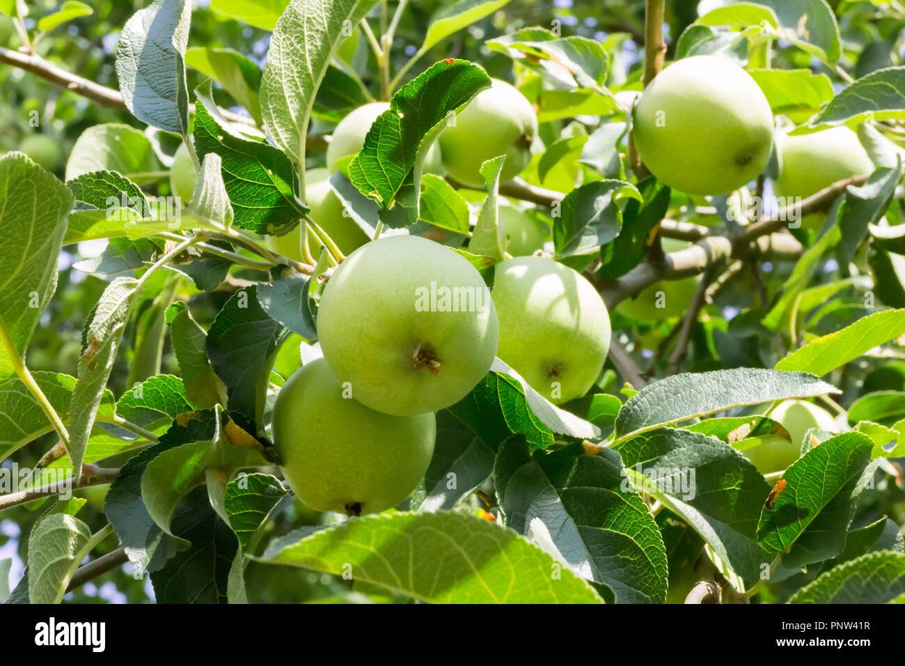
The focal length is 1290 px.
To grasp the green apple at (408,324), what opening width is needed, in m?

0.063 meters

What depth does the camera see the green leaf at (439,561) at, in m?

0.402 meters

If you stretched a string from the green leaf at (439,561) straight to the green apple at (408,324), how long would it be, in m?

0.086 meters

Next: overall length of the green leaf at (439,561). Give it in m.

0.104 meters

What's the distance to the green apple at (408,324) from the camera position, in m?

0.445 meters

